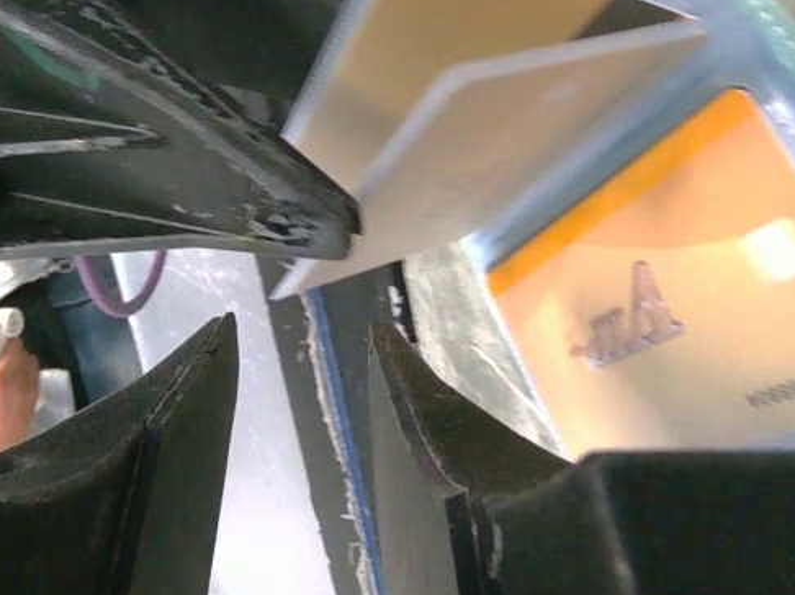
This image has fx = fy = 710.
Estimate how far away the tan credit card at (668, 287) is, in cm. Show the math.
Physical span ~ 5.4 cm
Edges: (602, 187), (767, 437)
Apparent span = sqrt((767 - 602)**2 + (437 - 187)**2) = 300 px
Depth = focal length * physical span / apparent span = 710 * 5.4 / 300 = 12.8 cm
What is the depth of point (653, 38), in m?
0.12
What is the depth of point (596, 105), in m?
0.13
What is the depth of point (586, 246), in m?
0.15
